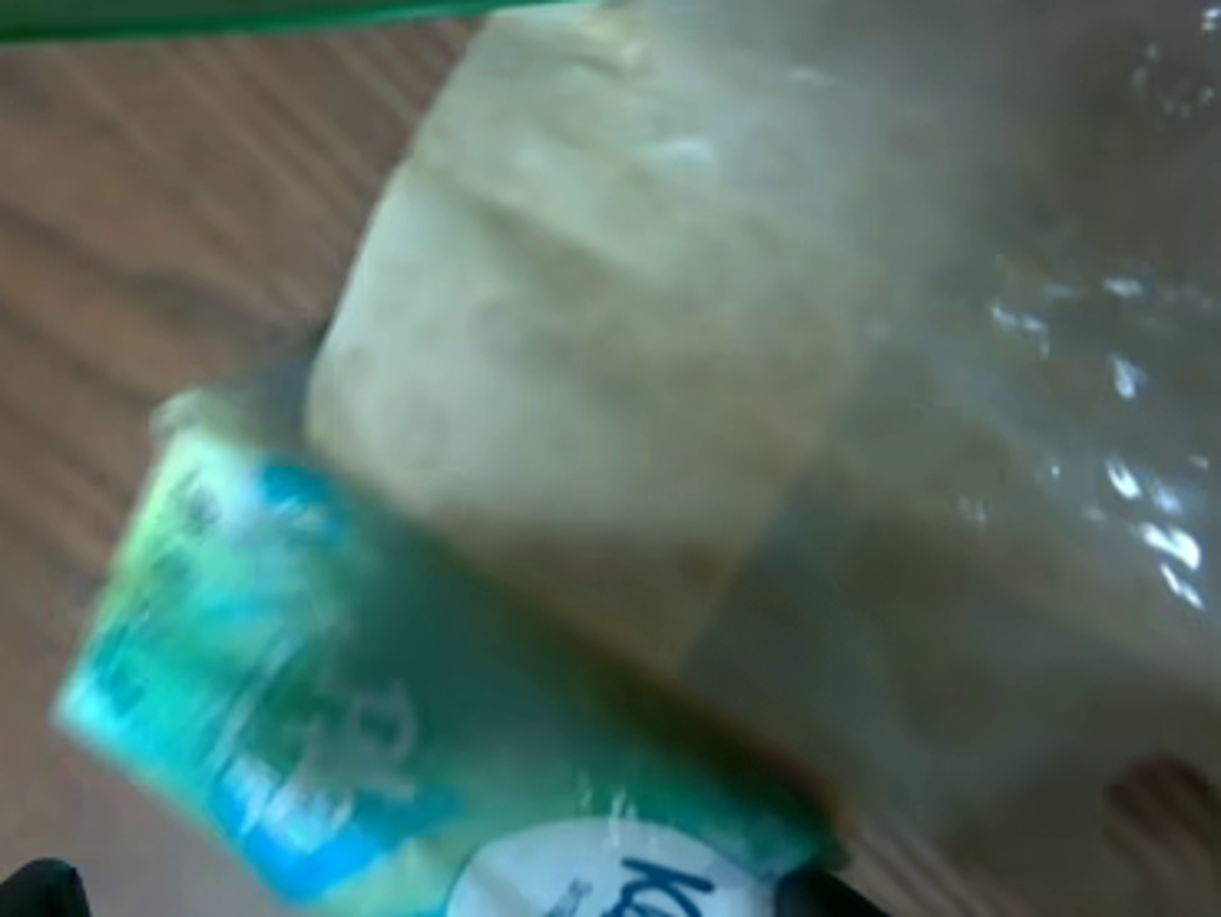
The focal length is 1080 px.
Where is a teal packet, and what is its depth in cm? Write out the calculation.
Position in the image: (478, 796)
Opposite edges: (285, 897), (525, 605)
Apparent size = √((525 - 285)² + (897 - 605)²) = 378 px
True size ≈ 3.9 cm
Depth = focal length · true size / apparent size = 1080 · 3.9 / 378 = 11.1 cm
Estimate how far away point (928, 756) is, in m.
0.11
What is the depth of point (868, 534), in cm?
10.3
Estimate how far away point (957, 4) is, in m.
0.08
